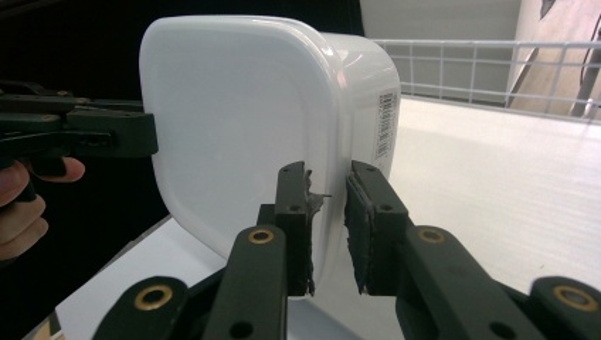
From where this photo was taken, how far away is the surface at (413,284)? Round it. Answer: 7 cm.
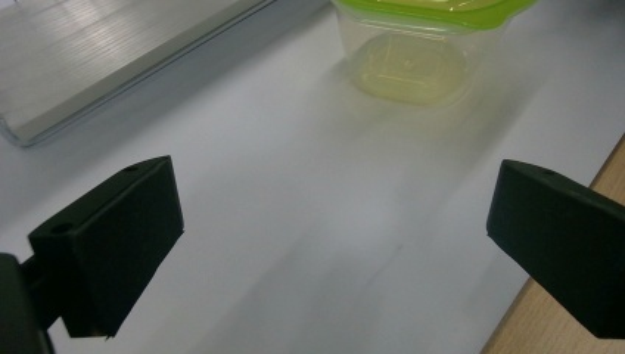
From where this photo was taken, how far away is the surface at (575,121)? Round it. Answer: 17 cm.
